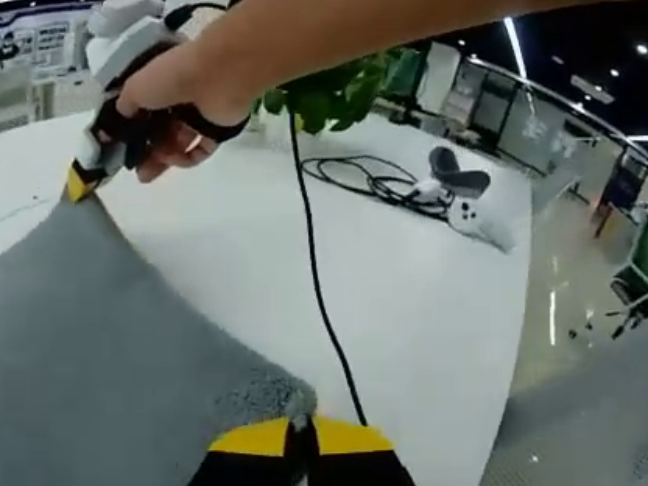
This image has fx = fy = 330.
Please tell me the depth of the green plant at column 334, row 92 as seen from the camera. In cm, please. 59.8 cm.
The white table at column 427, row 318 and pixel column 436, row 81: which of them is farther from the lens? Pixel column 436, row 81.
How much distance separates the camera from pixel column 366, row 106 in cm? 62.7 cm.
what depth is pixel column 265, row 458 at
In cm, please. 7.5 cm.
